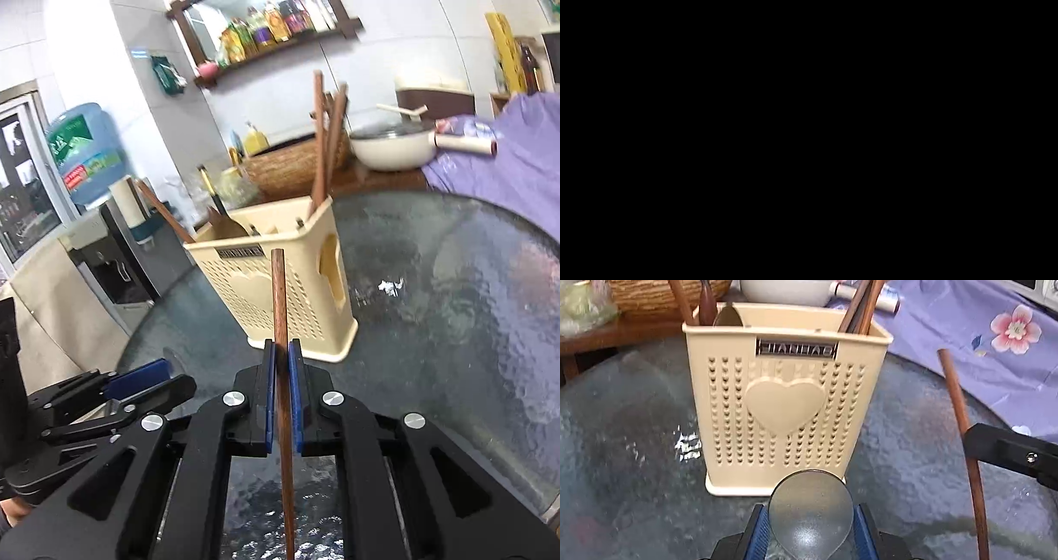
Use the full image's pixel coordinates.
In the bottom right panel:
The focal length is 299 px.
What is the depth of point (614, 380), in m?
0.406
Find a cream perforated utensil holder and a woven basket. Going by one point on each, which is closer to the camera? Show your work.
Cream perforated utensil holder: at (787, 399), depth ≈ 21.0 cm
Woven basket: at (641, 287), depth ≈ 57.6 cm
Compare the depths: 21.0 < 57.6
Closer to the camera: cream perforated utensil holder
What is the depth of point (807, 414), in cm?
22.1
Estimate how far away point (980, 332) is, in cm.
76.5
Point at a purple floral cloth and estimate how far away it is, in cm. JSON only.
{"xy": [1033, 370], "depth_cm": 61.4}
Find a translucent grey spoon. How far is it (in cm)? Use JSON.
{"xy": [811, 521], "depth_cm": 12.0}
